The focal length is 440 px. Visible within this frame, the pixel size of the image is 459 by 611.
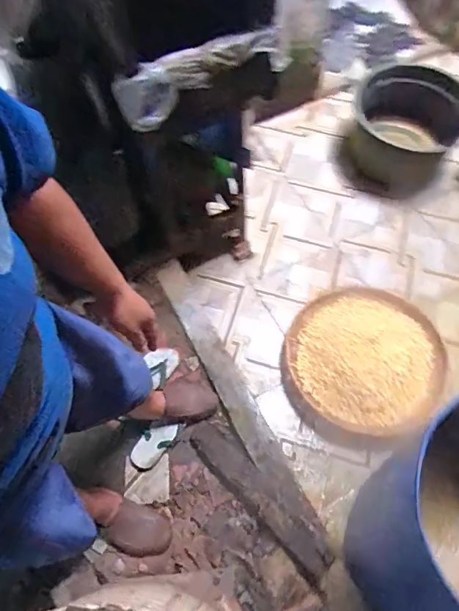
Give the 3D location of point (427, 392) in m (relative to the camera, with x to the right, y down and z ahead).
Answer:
(0.709, 0.311, 1.558)

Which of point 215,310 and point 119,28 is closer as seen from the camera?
point 119,28

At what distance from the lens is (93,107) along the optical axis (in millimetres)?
1258

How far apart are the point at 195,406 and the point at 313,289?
26.50 inches

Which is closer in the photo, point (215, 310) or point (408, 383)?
point (408, 383)

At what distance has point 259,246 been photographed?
177.5cm

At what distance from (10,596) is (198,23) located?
1.483 m

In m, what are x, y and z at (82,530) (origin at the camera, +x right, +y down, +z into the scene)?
(-0.270, 0.412, 0.800)

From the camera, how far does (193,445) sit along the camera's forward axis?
131.2 centimetres

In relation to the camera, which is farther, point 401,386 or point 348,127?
point 348,127

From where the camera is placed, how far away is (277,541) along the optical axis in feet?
3.780

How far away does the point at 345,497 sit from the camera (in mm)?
1363

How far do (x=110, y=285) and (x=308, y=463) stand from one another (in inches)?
42.12

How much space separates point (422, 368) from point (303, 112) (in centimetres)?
131.6

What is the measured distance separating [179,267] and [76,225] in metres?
1.029

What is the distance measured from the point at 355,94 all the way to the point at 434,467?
1766 millimetres

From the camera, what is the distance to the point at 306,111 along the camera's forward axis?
82.15 inches

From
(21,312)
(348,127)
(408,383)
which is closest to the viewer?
(21,312)

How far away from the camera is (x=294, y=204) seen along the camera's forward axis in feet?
6.218

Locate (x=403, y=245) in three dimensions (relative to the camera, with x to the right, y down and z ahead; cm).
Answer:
(71.3, -24.8, 178.4)

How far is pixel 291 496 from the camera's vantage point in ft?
3.942

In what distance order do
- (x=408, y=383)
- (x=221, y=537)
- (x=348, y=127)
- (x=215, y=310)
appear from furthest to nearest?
(x=348, y=127)
(x=215, y=310)
(x=408, y=383)
(x=221, y=537)

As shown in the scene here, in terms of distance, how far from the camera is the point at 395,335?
149.7 centimetres
